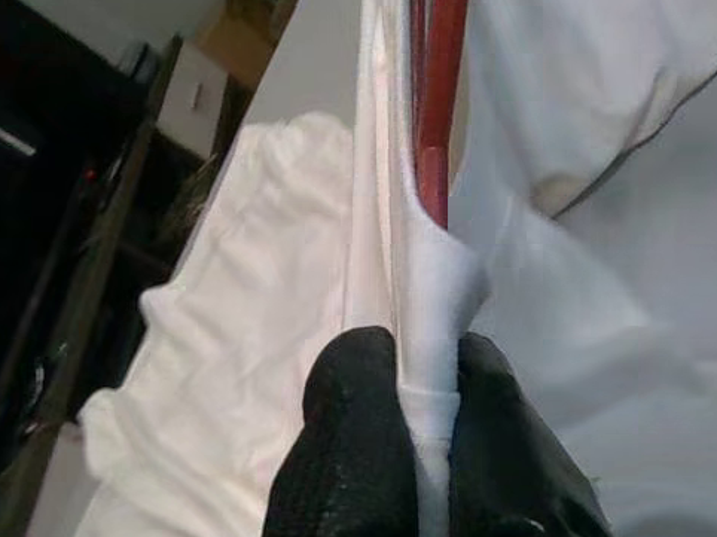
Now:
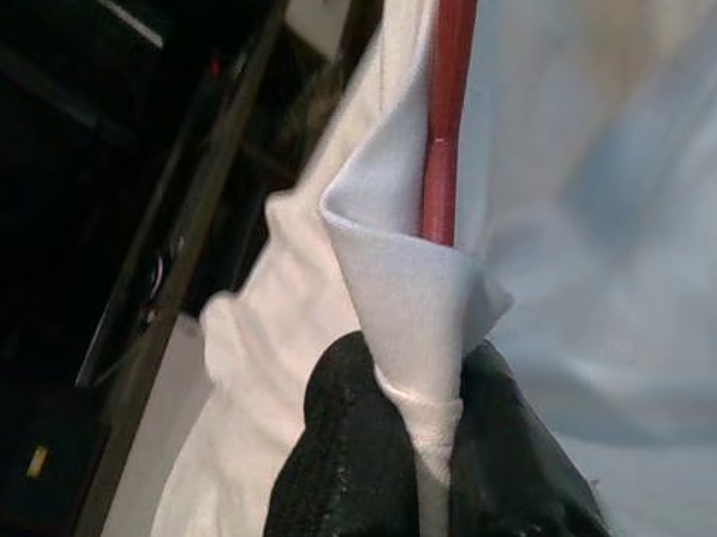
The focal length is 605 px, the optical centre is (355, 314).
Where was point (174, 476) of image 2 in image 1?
out of view
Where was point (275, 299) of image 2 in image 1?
[156, 387]
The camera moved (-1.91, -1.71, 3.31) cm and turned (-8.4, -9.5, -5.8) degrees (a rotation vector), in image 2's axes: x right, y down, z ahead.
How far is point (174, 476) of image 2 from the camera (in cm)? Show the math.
Same point in image 1: out of view, so can't triangulate
Depth by eye ~ 59.5 cm
